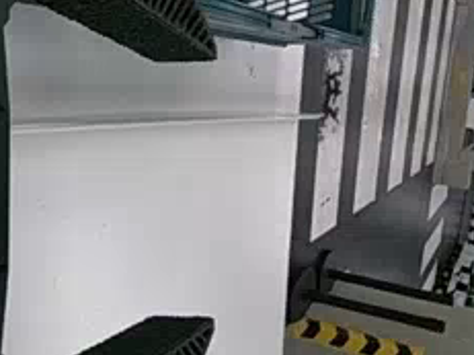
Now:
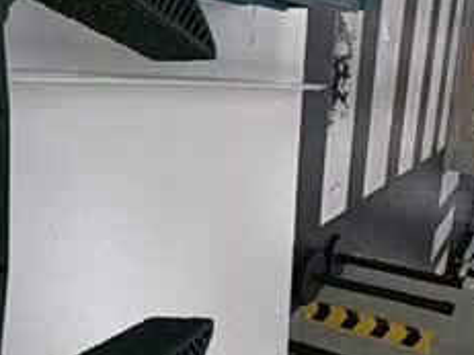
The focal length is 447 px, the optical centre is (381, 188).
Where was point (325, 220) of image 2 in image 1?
[315, 236]
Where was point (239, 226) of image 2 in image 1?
[235, 260]
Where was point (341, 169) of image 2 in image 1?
[332, 184]
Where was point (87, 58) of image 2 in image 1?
[86, 103]
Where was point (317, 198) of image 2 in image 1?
[307, 213]
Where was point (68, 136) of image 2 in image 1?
[66, 182]
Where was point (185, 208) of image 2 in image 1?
[182, 246]
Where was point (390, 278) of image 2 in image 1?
[381, 294]
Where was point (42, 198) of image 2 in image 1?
[37, 247]
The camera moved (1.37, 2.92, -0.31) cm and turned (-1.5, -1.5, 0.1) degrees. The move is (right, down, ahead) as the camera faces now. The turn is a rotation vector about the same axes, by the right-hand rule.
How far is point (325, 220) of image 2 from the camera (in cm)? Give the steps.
Match in image 1: (315, 236)
Lens distortion: small
Corrected for the turn = (315, 236) rotated by (1.5, 1.5, -0.1) degrees = (327, 224)
Parallax in y = 224 - 220 = 4 px, too small to triangulate
Estimated depth ~ 282.4 cm
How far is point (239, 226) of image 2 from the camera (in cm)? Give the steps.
Match in image 1: (235, 260)
Lens distortion: small
Corrected for the turn = (235, 260) rotated by (1.5, 1.5, -0.1) degrees = (248, 248)
Parallax in y = 248 - 226 = 22 px
Pixels from centre = 248 - 188 = 60 px
Depth = (focal length * move down - pixels from centre * move ahead) / parallax = (447 * 2.92 - 60 * (-0.31)) / 22 = (1305.24 - (-18.6)) / 22 = 1323.84 / 22 = 60.2 cm
